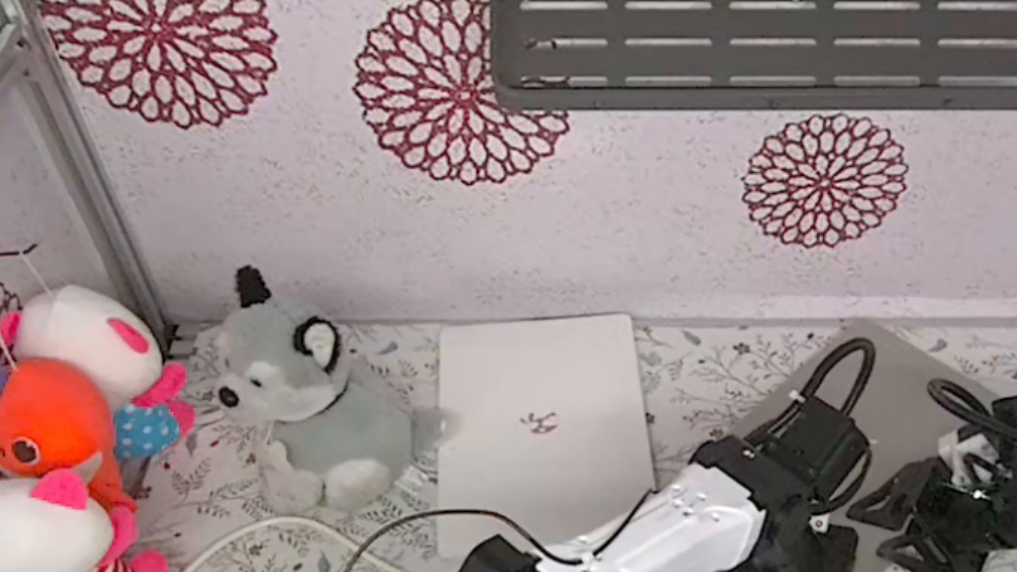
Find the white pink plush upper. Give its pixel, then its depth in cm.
(90, 332), 95.6 cm
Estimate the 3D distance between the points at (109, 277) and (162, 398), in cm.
22.3
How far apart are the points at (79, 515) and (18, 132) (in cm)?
42.0
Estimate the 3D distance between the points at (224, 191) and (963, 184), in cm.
75.8
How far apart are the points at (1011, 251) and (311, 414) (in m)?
0.76
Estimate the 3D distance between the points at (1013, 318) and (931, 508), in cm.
43.1
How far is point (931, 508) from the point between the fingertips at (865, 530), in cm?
10.7
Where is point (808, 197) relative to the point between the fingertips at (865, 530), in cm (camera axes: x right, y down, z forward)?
-3.2, -33.7, 13.1
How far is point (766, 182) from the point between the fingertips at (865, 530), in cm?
37.8
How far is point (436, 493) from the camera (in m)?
1.09
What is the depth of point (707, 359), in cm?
120.9
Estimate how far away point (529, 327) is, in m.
1.25
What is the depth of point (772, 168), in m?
1.13
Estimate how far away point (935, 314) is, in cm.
126.8
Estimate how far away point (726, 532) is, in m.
0.72
